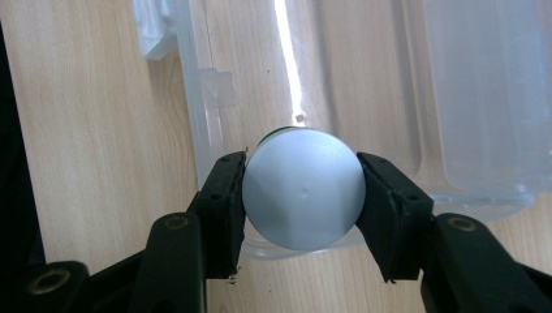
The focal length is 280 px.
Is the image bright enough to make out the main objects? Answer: Yes, it's well lit.
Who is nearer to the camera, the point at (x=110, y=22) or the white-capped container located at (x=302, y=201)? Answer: The white-capped container located at (x=302, y=201).
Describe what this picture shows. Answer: A black gripper holds an object with a round, silvery-white top over a clear plastic bin on a light wooden surface.
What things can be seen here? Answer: A black gripper, a round-topped object, a clear plastic bin and a wooden surface.
